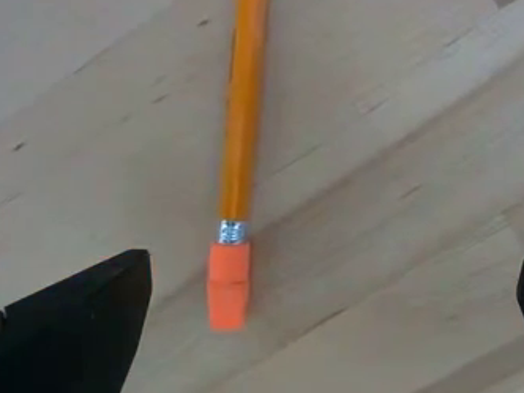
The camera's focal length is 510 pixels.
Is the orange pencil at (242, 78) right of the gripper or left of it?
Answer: Easy: left.
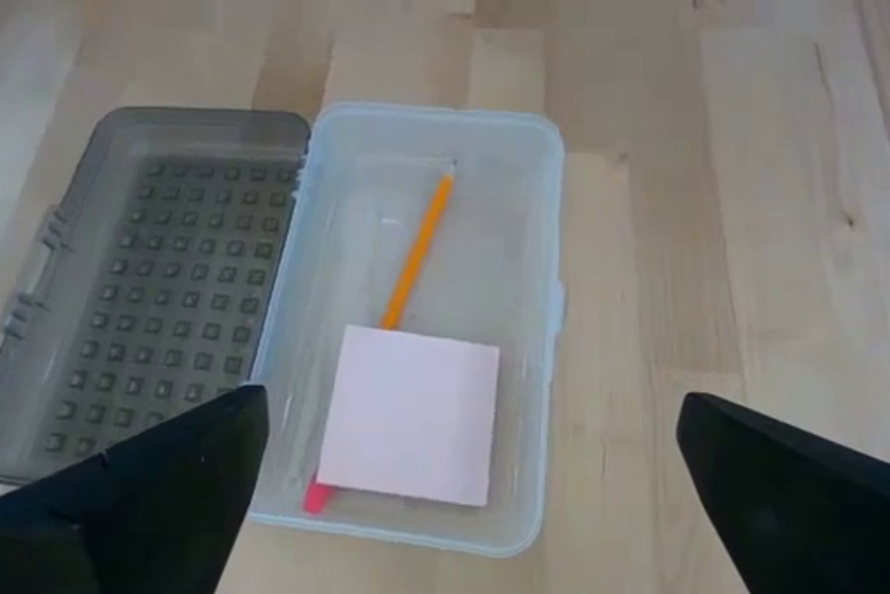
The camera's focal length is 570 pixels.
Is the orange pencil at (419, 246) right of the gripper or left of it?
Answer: Easy: left.
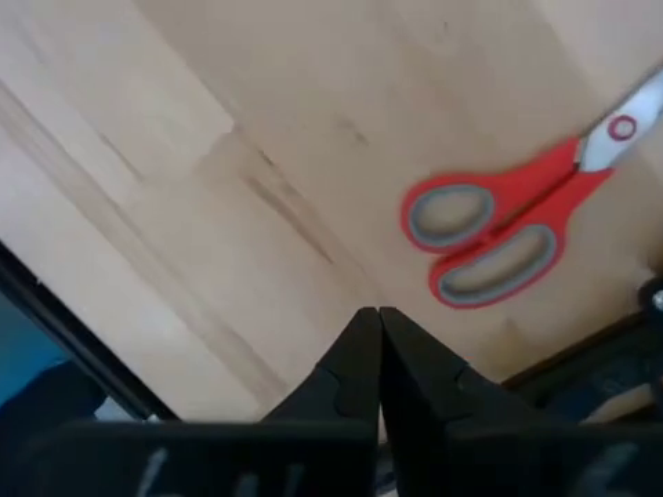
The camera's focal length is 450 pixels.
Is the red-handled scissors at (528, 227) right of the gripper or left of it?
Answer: Easy: right.
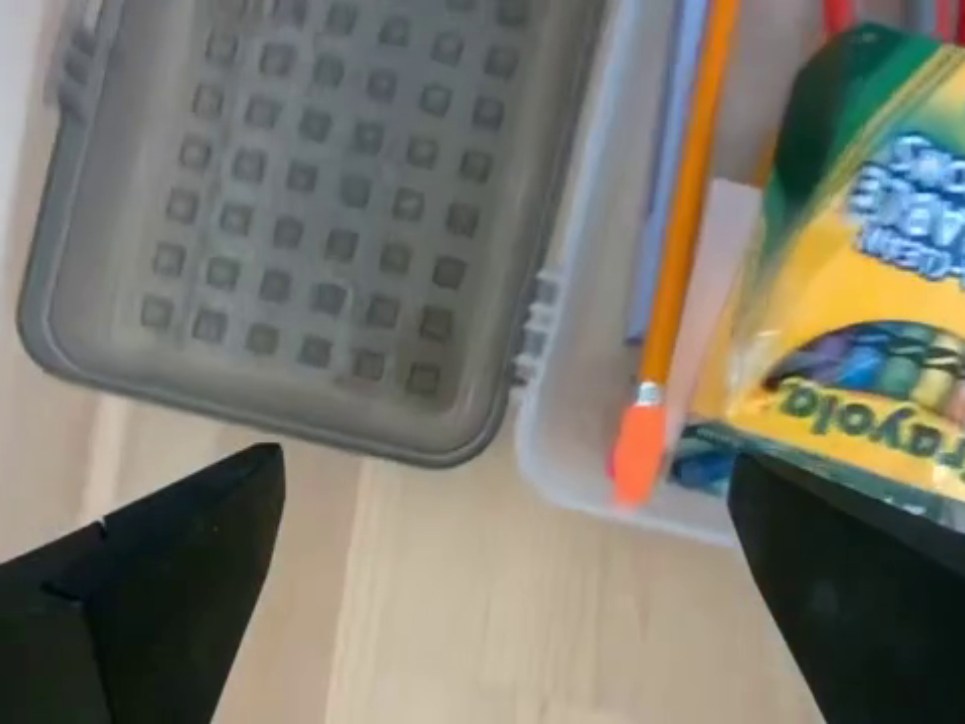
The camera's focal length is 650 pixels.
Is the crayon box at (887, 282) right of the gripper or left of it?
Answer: Easy: right.
